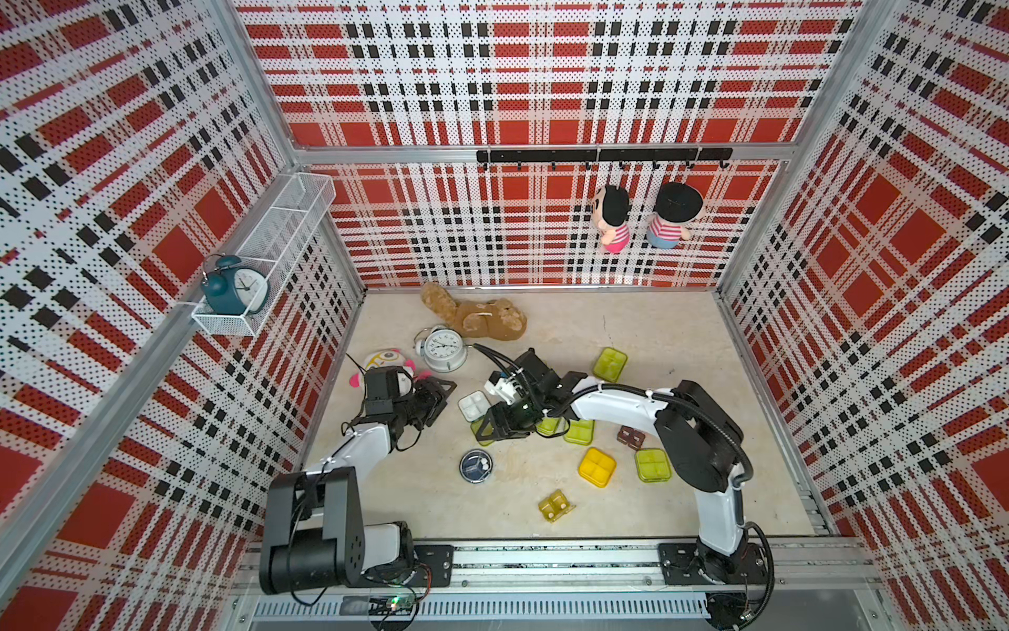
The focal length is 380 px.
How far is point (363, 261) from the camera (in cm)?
119.4
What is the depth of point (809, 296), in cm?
91.0
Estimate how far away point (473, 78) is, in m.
0.806
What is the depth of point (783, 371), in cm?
100.3
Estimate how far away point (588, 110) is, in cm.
85.9
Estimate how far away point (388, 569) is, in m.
0.690
